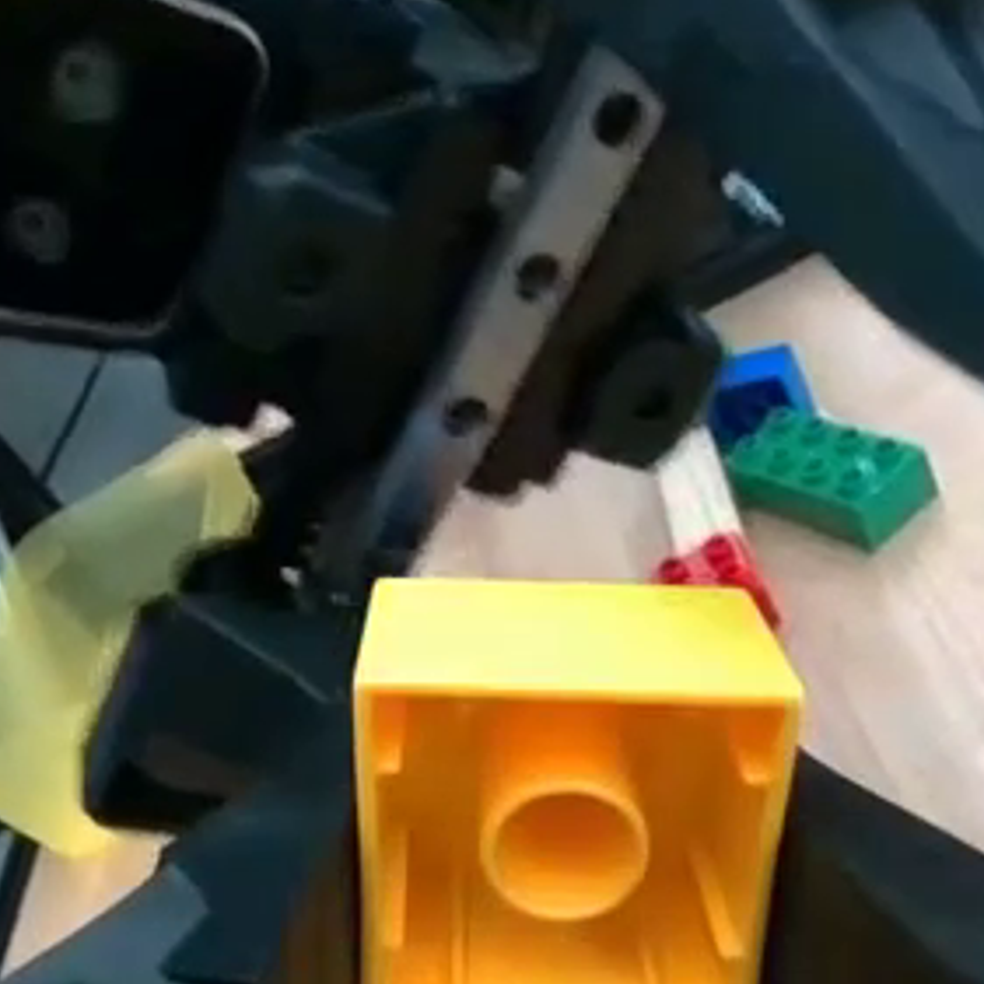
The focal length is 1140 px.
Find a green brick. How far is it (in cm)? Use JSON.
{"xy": [842, 477], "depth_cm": 36.2}
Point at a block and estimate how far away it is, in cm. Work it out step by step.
Position in the image: (576, 709)
Endpoints: (358, 802), (782, 814)
Span in the image = sqrt((782 - 358)^2 + (814 - 802)^2) = 424 px
Actual span: about 3.1 cm
Distance from the camera = focal length * actual span / span in the image = 1140 * 3.1 / 424 = 8.3 cm
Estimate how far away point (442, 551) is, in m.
0.492
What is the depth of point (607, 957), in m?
0.088
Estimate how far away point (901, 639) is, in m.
0.329
